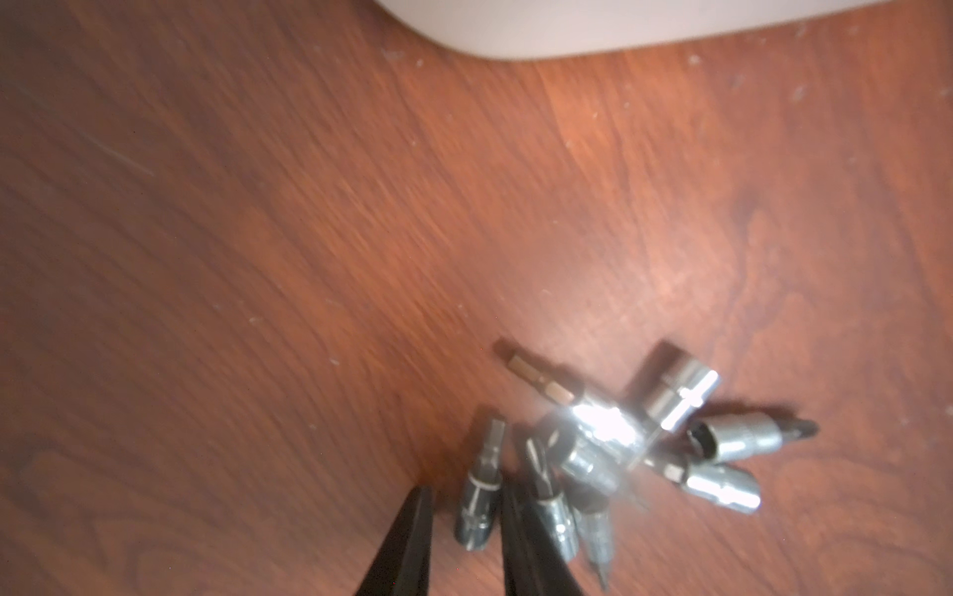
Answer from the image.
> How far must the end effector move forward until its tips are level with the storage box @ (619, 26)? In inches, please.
Something like 0.9 inches.
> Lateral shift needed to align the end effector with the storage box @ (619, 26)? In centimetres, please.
3.1 centimetres to the right, roughly.
